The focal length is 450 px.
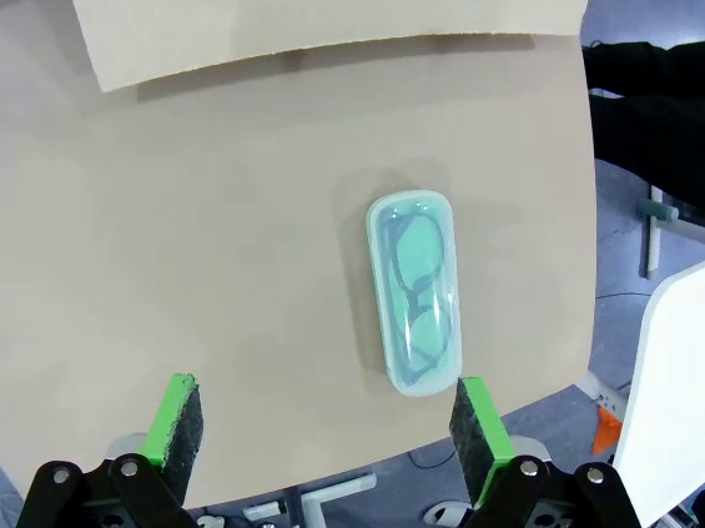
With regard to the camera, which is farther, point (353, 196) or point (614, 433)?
point (614, 433)

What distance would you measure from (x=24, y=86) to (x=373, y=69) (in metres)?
0.246

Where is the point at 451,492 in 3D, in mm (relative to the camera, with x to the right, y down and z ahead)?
(404, 916, 1628)

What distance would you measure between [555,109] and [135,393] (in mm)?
411

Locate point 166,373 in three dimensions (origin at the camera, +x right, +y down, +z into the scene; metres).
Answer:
(-0.142, 0.084, 0.317)

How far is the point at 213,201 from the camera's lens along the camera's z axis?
292 millimetres

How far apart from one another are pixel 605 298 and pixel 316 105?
1610 mm

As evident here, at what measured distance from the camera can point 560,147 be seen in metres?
0.347

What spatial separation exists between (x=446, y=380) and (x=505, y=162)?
18.1 cm

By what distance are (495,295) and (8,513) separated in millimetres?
1945

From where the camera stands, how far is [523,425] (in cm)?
162.2

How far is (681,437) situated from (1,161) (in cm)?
94.4

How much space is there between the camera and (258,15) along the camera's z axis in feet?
0.740

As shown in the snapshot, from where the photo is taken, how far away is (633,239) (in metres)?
1.491

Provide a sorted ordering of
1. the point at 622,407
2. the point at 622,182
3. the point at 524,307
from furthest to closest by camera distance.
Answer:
the point at 622,182 → the point at 622,407 → the point at 524,307

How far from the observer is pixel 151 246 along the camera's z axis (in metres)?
0.289

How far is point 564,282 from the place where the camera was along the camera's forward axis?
38.8 cm

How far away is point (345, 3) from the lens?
235mm

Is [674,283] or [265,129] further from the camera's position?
[674,283]

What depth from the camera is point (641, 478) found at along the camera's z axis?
1.898 ft

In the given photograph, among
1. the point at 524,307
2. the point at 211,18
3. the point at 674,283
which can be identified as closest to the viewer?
the point at 211,18

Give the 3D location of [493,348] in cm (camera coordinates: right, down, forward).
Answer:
(12.7, 7.6, 38.7)

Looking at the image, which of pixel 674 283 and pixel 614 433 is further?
pixel 614 433
